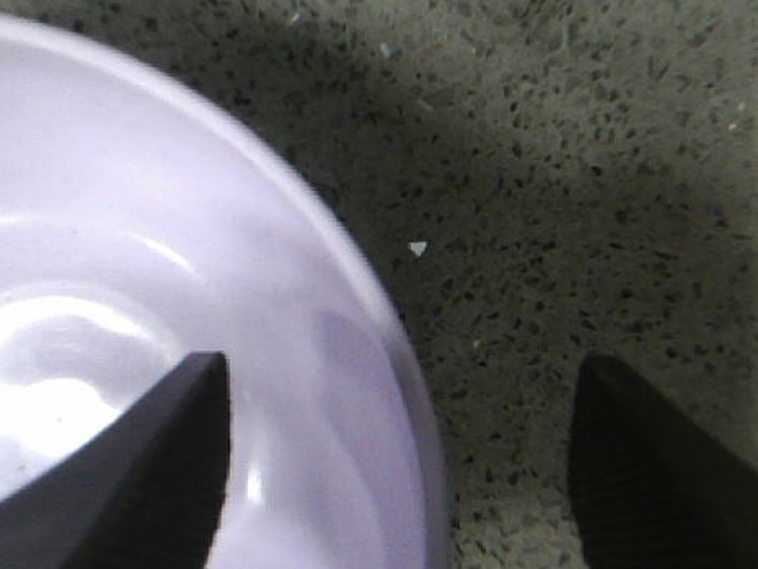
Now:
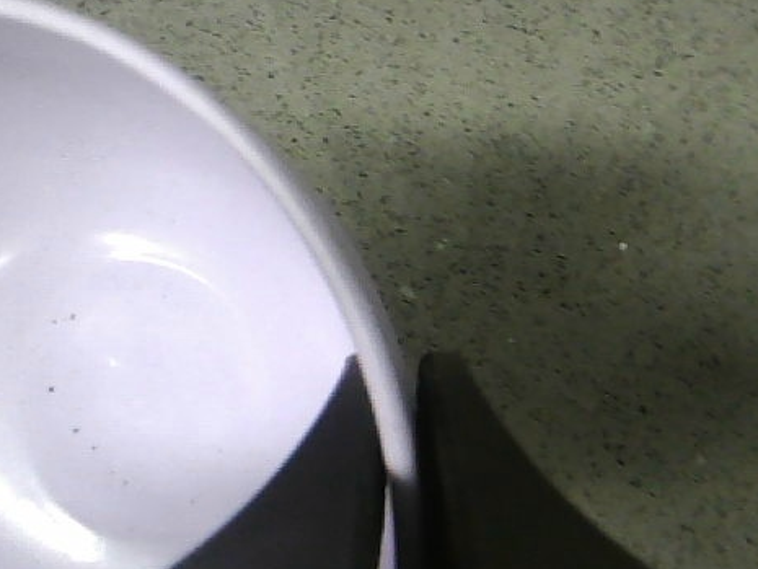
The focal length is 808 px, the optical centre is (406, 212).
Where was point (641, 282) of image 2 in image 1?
out of view
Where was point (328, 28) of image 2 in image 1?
out of view
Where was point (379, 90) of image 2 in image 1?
out of view
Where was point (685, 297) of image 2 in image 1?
out of view
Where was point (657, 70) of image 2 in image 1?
out of view
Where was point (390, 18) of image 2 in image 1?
out of view
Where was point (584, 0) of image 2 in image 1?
out of view
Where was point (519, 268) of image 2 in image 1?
[582, 285]
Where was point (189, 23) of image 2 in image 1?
out of view
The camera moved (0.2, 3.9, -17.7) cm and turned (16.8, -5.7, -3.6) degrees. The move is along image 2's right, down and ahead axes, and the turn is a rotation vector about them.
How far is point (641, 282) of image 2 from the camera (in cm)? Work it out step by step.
In image 1: out of view, so can't triangulate
Depth ≈ 31.6 cm
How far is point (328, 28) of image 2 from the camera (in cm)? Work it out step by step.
In image 1: out of view, so can't triangulate
Depth ≈ 35.1 cm
